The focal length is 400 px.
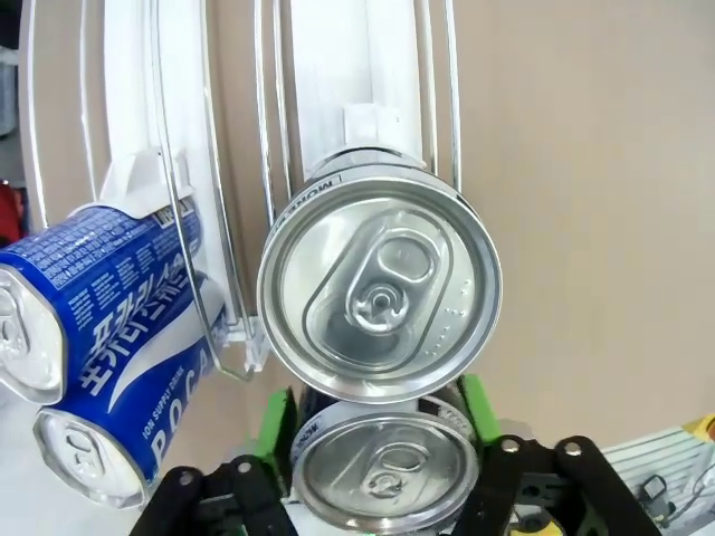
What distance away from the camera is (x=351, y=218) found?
100 mm

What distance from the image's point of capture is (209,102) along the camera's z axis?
0.633 ft

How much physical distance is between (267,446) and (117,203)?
0.390 ft

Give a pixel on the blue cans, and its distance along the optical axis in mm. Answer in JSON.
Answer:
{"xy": [113, 295], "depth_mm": 123}

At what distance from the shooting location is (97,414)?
0.365ft

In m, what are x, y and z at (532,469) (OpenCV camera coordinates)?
(0.045, 0.049, 0.096)

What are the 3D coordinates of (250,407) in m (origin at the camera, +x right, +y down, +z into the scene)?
(-0.083, 0.086, 0.276)

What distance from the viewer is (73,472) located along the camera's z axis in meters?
0.117

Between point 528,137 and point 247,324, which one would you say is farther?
point 247,324

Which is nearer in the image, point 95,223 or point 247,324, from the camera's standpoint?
point 95,223

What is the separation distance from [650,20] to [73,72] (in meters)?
0.380

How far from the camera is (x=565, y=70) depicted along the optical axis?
196mm

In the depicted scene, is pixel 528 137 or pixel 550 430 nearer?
pixel 528 137

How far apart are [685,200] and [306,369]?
29.3 centimetres

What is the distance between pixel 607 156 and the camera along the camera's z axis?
0.216 metres

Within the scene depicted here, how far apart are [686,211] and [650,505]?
0.613 meters

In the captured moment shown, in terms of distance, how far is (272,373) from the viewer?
0.265m

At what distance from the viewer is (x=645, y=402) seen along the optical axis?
29.7cm
